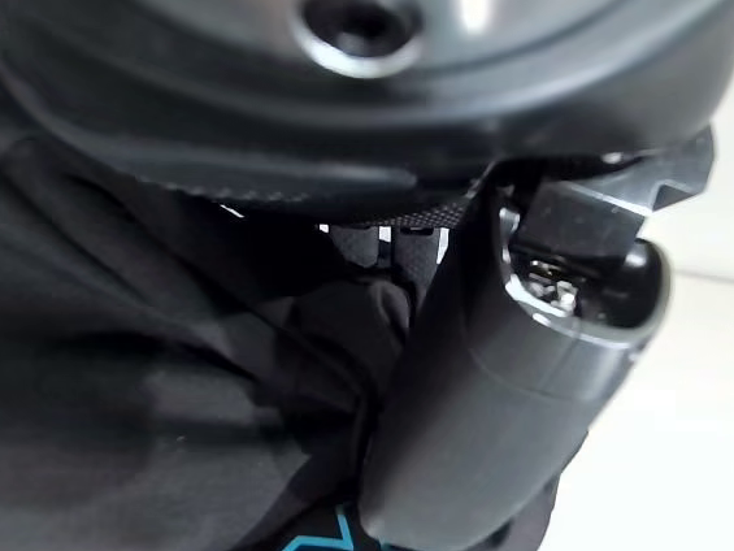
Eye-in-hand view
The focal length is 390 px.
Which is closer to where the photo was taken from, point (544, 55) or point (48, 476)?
Point (544, 55).
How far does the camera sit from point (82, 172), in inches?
3.6 in.
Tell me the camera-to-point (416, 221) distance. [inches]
3.5 in.
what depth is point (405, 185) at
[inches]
2.7 in.
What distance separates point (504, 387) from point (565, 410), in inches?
0.4 in.
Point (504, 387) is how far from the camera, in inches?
2.5 in.
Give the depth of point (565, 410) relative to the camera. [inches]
2.4 in.
